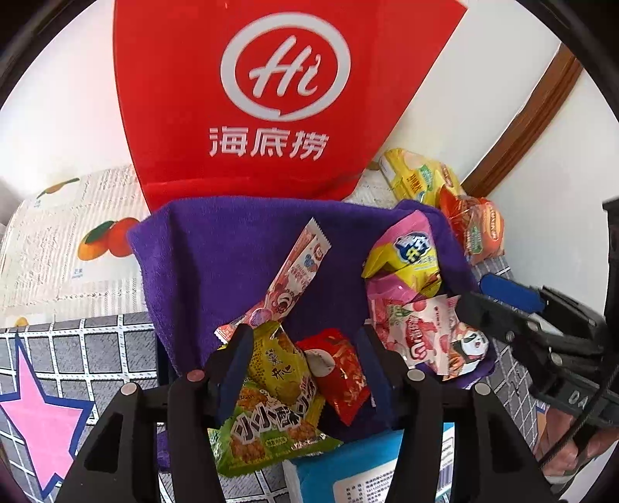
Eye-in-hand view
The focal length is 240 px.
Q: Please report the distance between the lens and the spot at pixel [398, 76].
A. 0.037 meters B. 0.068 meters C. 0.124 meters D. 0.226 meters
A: C. 0.124 meters
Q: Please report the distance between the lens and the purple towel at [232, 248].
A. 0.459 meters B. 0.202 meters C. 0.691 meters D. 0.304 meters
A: B. 0.202 meters
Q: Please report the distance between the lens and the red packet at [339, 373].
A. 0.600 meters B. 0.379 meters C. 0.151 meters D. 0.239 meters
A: C. 0.151 meters
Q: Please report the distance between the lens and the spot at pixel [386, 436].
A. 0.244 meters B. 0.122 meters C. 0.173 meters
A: B. 0.122 meters
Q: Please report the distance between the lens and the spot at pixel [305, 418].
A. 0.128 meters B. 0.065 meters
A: A. 0.128 meters
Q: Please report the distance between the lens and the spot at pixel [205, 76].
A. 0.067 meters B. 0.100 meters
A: B. 0.100 meters
